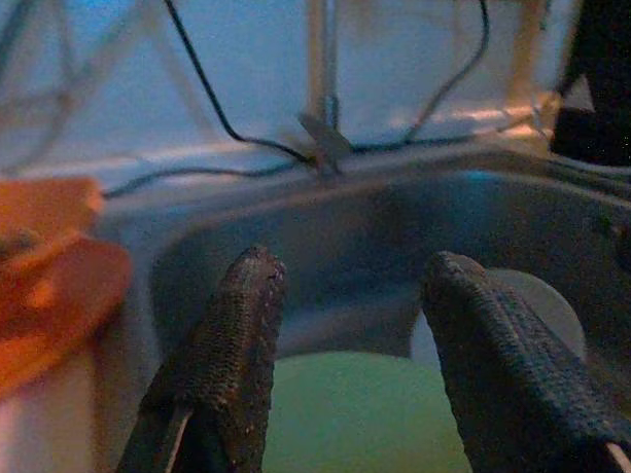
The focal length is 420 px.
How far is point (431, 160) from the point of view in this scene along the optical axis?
531 millimetres

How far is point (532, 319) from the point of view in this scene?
68 millimetres

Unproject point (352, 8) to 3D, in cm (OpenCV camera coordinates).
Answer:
(4.2, -25.6, 46.5)

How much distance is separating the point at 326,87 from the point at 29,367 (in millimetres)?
406

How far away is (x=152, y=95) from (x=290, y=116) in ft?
0.509

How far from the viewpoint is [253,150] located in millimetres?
478

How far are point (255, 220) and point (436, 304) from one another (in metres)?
0.333

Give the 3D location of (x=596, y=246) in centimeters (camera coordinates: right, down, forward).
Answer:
(29.8, 1.0, 43.4)

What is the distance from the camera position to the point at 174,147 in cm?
44.5

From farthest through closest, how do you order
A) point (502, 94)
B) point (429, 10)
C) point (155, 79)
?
point (502, 94) → point (429, 10) → point (155, 79)

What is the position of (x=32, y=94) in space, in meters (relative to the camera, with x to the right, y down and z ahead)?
(-0.246, -0.124, 0.361)

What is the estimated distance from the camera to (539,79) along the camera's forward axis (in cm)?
61.6

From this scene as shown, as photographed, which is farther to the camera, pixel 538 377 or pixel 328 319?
pixel 328 319

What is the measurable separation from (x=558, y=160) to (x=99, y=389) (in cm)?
54.1

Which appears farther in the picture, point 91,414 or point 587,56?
point 587,56

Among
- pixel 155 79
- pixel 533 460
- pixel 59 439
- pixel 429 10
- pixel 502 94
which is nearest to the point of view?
pixel 533 460

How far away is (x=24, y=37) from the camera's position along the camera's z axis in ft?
1.113

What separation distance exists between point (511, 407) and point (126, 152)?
0.441m

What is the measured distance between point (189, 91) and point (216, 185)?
10.0 centimetres

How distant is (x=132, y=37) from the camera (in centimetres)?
37.6

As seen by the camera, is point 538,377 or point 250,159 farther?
point 250,159

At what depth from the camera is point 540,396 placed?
0.182 feet

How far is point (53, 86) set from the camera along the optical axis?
14.41 inches
